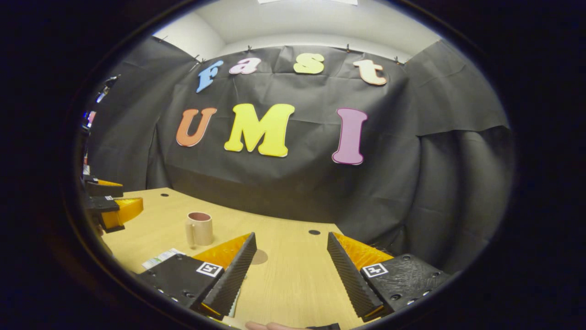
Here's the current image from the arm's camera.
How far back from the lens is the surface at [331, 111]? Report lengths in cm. 67.2 cm
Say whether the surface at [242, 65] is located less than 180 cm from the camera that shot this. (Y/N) Y
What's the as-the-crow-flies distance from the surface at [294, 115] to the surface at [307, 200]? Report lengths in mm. 495 mm
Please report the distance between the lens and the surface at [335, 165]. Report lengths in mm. 662 mm
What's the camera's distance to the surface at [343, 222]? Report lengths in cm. 68.4 cm
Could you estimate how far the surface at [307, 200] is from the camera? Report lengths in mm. 719 mm
